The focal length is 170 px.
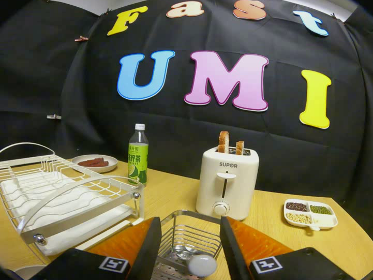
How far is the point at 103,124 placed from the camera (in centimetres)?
84.3

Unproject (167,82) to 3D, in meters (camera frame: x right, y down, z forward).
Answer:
(-0.090, -0.307, 0.737)

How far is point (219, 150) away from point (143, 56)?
0.723 meters

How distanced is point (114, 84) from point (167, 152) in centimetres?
52.3

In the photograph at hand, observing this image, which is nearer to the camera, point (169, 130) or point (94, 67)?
point (169, 130)

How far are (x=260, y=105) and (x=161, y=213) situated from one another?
0.592 m

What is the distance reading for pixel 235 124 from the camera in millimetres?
671

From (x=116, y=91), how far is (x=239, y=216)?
2.788 feet

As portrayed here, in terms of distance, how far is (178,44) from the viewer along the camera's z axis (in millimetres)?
723

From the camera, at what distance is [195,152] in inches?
28.24

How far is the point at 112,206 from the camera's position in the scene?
0.233 m

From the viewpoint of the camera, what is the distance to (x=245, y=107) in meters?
0.656

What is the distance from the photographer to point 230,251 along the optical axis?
82mm

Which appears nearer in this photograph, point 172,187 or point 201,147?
point 172,187

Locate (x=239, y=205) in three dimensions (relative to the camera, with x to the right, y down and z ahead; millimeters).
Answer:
(112, 158, 319)

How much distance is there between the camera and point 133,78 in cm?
78.4

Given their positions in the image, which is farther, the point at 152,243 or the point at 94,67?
the point at 94,67
